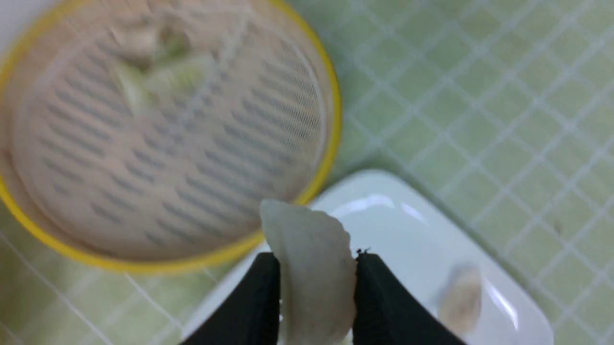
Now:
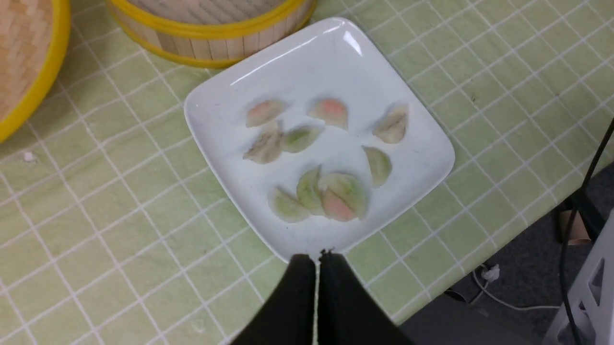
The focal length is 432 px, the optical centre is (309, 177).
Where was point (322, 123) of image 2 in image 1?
hidden
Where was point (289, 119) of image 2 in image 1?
hidden
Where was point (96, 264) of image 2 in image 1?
out of view
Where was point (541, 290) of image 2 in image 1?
hidden
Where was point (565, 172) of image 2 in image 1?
out of view
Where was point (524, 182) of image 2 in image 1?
out of view
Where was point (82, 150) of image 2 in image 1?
out of view
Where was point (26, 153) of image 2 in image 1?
out of view
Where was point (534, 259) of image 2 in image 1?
hidden
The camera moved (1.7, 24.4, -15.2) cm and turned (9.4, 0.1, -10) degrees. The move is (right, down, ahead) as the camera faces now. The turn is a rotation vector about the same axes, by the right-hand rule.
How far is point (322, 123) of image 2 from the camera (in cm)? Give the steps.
Match in image 1: hidden, so can't triangulate
Estimated depth ≈ 48.7 cm
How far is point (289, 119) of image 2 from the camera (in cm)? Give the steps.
Match in image 1: hidden, so can't triangulate
Estimated depth ≈ 48.4 cm
